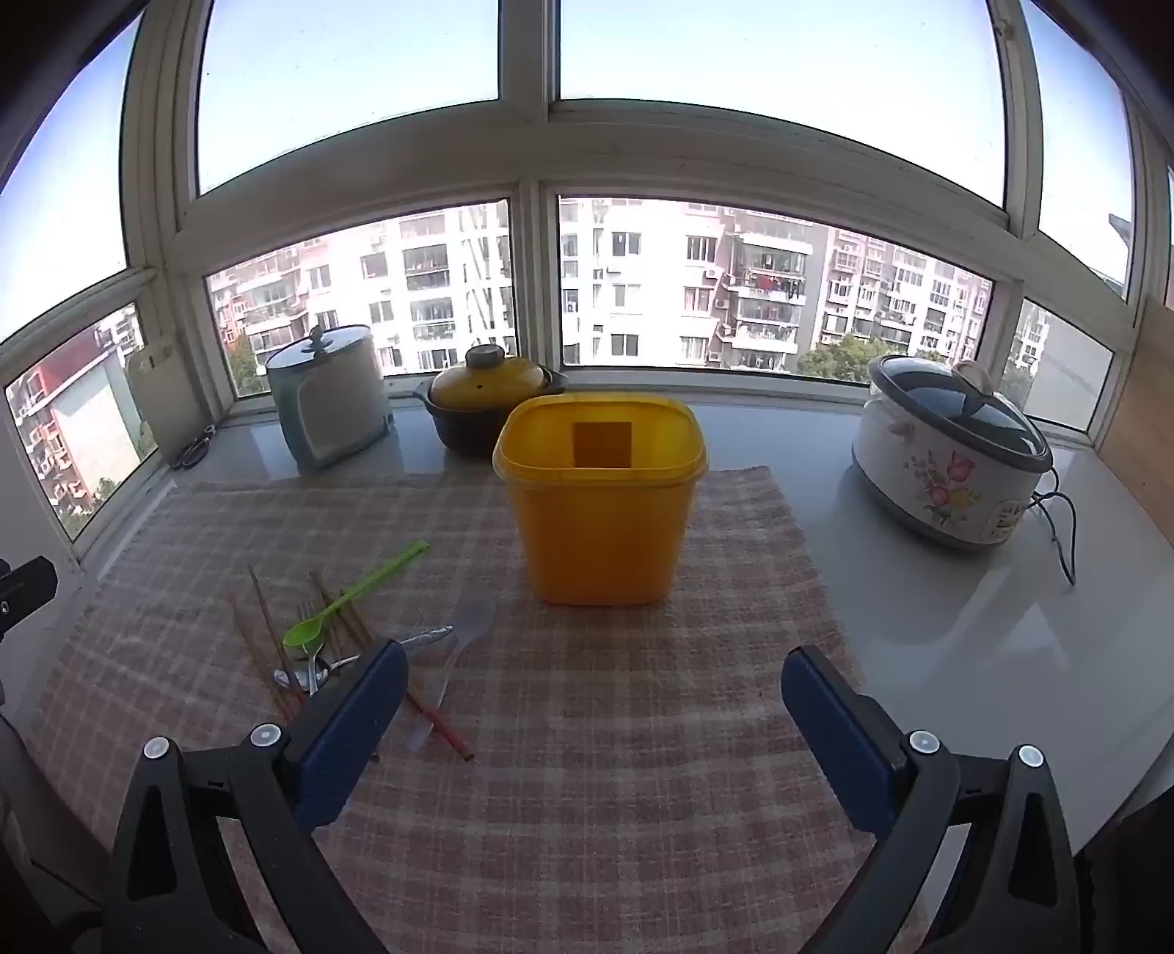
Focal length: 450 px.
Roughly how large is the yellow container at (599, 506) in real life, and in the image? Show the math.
Physical size ≈ 17.4 cm
Edges: (600, 392), (600, 606)
Size in the image = 606 - 392 = 214 px
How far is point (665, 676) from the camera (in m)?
0.32
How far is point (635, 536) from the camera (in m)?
0.31
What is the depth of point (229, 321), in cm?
60.8
